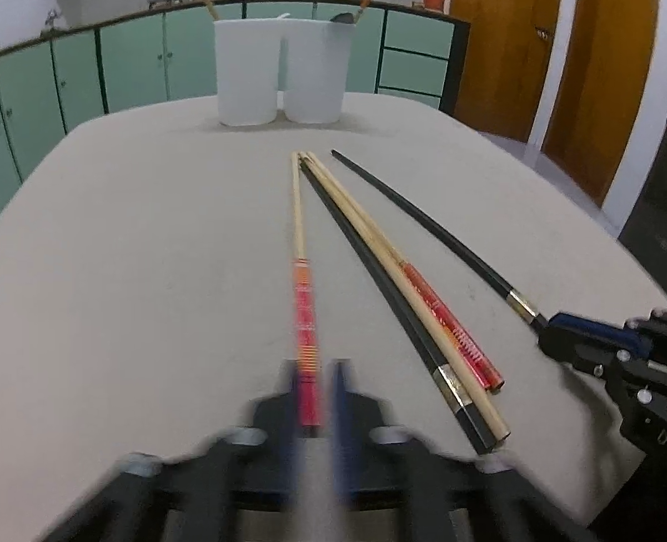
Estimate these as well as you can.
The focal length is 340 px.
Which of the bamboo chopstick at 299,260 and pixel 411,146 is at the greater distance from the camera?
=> pixel 411,146
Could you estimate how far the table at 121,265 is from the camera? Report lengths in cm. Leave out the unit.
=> 16.4
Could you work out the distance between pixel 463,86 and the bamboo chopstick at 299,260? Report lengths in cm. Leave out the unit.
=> 251.8
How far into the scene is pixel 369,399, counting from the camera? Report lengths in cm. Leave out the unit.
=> 10.0
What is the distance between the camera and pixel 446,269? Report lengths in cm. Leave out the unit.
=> 19.0
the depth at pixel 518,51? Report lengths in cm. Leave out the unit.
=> 184.4
